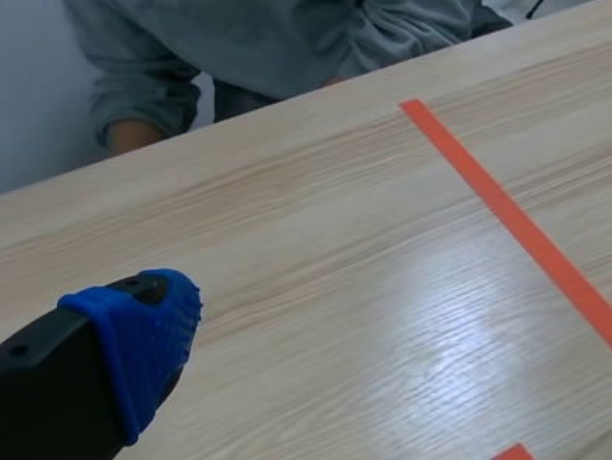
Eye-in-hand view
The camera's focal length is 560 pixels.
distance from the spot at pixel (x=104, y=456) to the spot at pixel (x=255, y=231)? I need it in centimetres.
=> 34.1 cm
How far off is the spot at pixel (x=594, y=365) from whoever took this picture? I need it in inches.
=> 12.1 in
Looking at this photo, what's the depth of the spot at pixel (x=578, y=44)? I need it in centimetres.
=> 53.3 cm
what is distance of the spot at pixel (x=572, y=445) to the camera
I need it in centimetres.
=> 28.0 cm
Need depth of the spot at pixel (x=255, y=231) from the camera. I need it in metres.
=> 0.431 m
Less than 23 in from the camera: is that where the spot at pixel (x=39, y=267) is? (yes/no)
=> Yes
